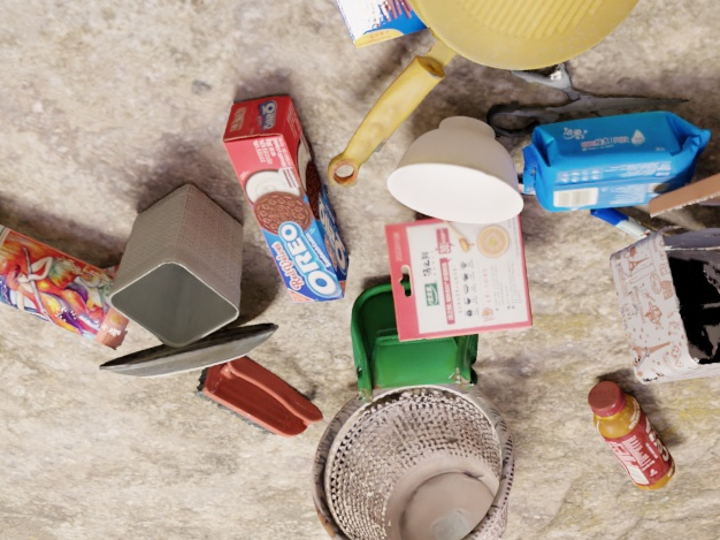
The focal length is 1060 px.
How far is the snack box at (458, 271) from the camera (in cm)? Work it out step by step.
Endpoints: (391, 284), (526, 268)
True size ≈ 12.9 cm
Size in pixels = sqrt((526 - 391)^2 + (284 - 268)^2) = 136 px
Distance from the camera = focal length * true size / size in pixels = 1060 * 12.9 / 136 = 100.5 cm
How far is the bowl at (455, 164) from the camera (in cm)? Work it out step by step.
Endpoints: (387, 179), (518, 178)
True size ≈ 11.3 cm
Size in pixels = sqrt((518 - 387)^2 + (179 - 178)^2) = 131 px
Distance from the camera = focal length * true size / size in pixels = 1060 * 11.3 / 131 = 91.4 cm
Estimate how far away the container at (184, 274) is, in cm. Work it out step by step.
Endpoints: (179, 186), (179, 346)
True size ≈ 14.8 cm
Size in pixels = 346 - 186 = 160 px
Distance from the camera = focal length * true size / size in pixels = 1060 * 14.8 / 160 = 98.0 cm
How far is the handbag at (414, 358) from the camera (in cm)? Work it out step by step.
Endpoints: (351, 339), (478, 339)
True size ≈ 12.8 cm
Size in pixels = 478 - 351 = 127 px
Distance from the camera = focal length * true size / size in pixels = 1060 * 12.8 / 127 = 106.8 cm
